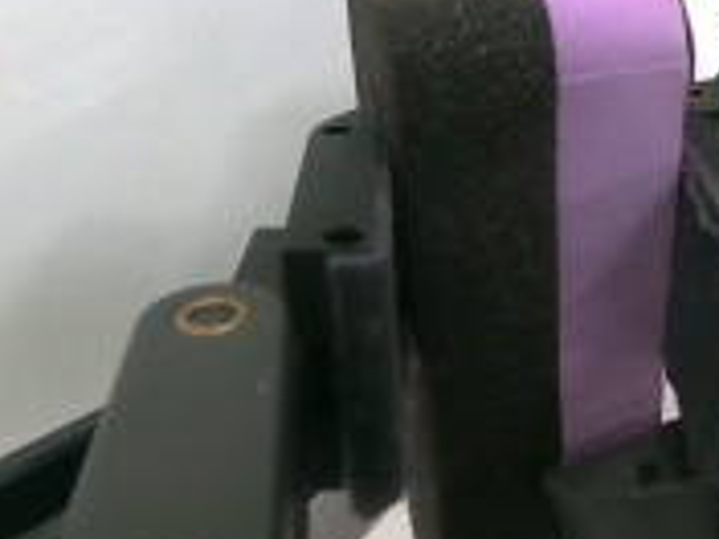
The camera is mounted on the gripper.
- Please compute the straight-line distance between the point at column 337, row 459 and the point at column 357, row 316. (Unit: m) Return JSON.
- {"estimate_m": 0.016}
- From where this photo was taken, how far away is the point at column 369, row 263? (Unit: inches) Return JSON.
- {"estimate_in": 3.0}
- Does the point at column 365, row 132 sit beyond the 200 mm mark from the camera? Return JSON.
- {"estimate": false}
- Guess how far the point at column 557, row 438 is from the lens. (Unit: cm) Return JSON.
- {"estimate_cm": 9.8}
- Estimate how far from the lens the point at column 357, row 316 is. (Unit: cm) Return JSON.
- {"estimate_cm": 7.7}
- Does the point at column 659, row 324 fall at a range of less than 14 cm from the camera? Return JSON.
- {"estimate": true}
